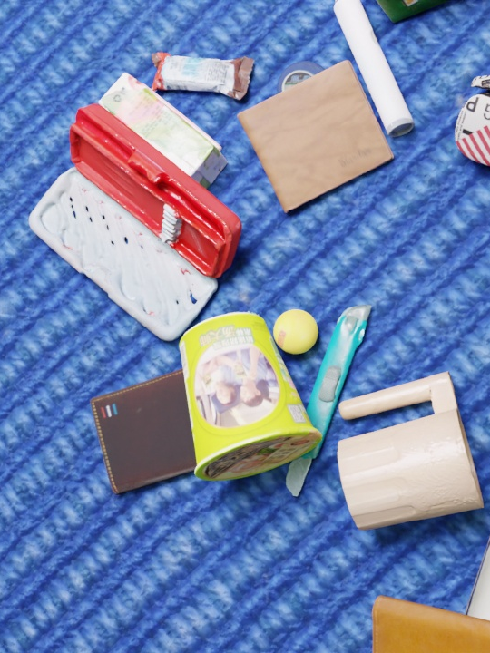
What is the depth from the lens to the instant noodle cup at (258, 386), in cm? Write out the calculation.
Opposite edges: (194, 325), (267, 470)
Physical size across the view ≈ 14.1 cm
Size in pixels = sqrt((267 - 194)^2 + (470 - 325)^2) = 162 px
Focal length ≈ 830 px
Depth = focal length * physical size / size in pixels = 830 * 14.1 / 162 = 72.2 cm
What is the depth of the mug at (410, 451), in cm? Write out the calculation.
Opposite edges: (385, 388), (419, 520)
Physical size across the view ≈ 11.5 cm
Size in pixels = sqrt((419 - 385)^2 + (520 - 388)^2) = 136 px
Depth = focal length * physical size / size in pixels = 830 * 11.5 / 136 = 70.2 cm
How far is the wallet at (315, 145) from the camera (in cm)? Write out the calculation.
Opposite edges: (260, 162), (371, 107)
Physical size across the view ≈ 11.5 cm
Size in pixels = sqrt((371 - 260)^2 + (162 - 107)^2) = 124 px
Depth = focal length * physical size / size in pixels = 830 * 11.5 / 124 = 77.0 cm
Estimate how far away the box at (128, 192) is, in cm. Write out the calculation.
Opposite edges: (69, 133), (232, 263)
Physical size across the view ≈ 19.8 cm
Size in pixels = sqrt((232 - 69)^2 + (263 - 133)^2) = 208 px
Depth = focal length * physical size / size in pixels = 830 * 19.8 / 208 = 79.0 cm
